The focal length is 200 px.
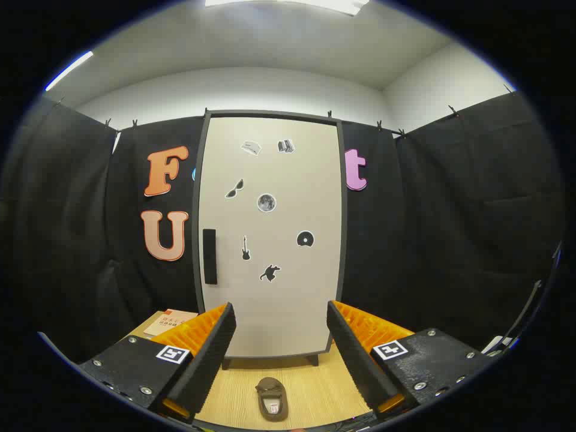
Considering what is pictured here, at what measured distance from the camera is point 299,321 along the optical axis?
43.6cm

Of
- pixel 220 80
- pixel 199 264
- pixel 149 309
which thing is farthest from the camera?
pixel 220 80

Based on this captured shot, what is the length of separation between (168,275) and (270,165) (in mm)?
874

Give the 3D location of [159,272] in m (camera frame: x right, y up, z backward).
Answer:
(-0.684, -0.340, -0.853)

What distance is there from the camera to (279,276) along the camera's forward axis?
43.4 centimetres

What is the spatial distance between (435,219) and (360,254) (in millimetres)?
446

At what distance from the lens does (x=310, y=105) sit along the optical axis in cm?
116.8

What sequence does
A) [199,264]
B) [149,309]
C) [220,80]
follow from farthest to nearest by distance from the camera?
[220,80] → [149,309] → [199,264]

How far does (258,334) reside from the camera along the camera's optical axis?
41.9 cm

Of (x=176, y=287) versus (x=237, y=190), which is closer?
(x=237, y=190)

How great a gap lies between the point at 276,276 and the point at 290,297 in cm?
7.1

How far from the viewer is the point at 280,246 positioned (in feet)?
1.437

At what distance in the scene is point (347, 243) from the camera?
93.8cm

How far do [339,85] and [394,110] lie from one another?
1.673 feet

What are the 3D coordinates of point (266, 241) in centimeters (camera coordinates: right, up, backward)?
(-4.9, -6.5, -43.4)

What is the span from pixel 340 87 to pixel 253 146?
1412 millimetres

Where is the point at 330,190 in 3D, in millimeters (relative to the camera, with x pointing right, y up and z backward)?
(102, 71, -463)

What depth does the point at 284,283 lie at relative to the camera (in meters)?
0.435

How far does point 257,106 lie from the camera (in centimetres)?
109.6

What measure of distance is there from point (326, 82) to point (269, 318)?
70.21 inches

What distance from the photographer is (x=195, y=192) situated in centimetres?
41.4

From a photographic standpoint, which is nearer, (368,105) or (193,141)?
(193,141)
